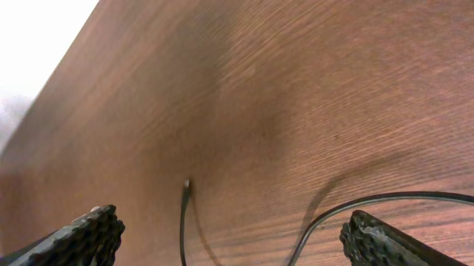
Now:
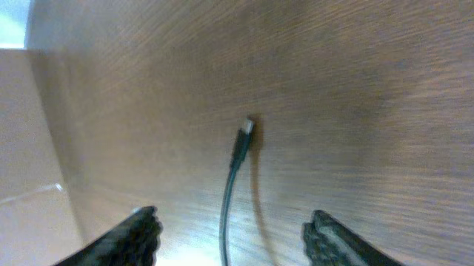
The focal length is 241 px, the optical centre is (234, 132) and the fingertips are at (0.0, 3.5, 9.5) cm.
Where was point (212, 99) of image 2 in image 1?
[162, 176]
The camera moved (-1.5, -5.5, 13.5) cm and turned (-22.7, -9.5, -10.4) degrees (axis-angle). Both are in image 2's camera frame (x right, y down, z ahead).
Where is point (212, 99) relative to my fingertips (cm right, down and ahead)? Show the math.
In image 1: (162, 176)
Lens distortion: small
Corrected for the turn = (162, 176) rotated by (22.7, 9.5, 10.4) degrees = (205, 70)
Disparity in y = 70 - 99 = -29 px
Pixels from centre = 70 - 132 = -62 px
Depth = (focal length * move down - pixels from centre * move ahead) / disparity = (241 * (-5.5) - (-62) * 13.5) / (-29) = (-1325.5 - (-837)) / (-29) = -488.5 / (-29) = 16.8 cm
Right of the camera = (x - centre x) * depth / focal length = (212 - 234) * 16.8 / 241 = -1.5 cm
Down from the camera = (y - centre y) * depth / focal length = (99 - 132) * 16.8 / 241 = -2.3 cm
From the fingertips = (right, down, depth) - fingertips = (-1.5, -2.3, 16.8) - (0.0, 3.5, 9.5) = (-1.5, -5.8, 7.3) cm
Would closing now pinch that exact spot? no
